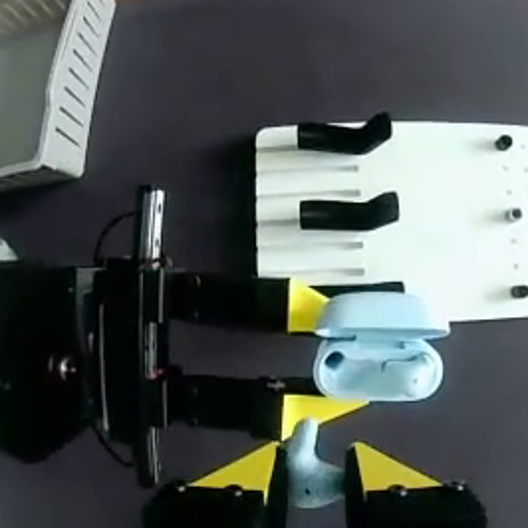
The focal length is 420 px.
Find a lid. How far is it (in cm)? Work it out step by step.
Pixel: (390, 316)
Opposite edges: (320, 316), (435, 316)
Size in the image = 435 - 320 = 115 px
Physical size ≈ 4.0 cm
Depth = focal length × physical size / size in the image = 420 × 4.0 / 115 = 14.6 cm
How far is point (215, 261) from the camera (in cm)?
31.9
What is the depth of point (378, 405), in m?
0.312
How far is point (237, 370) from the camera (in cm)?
31.6
